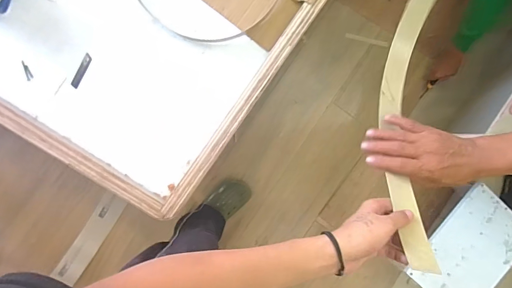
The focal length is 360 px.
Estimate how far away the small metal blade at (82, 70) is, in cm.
83.1
